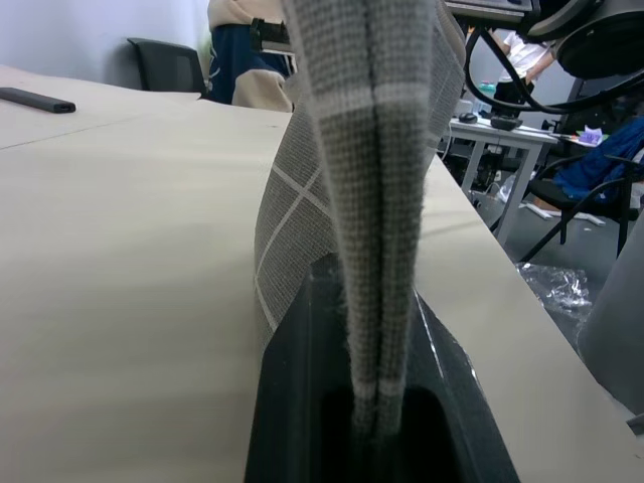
- the point at (634, 43) camera depth: 10 in.
- closer one (the point at (613, 24), the point at (366, 426)): The point at (366, 426).
- the point at (311, 217) vs the point at (362, 411) closest: The point at (362, 411).
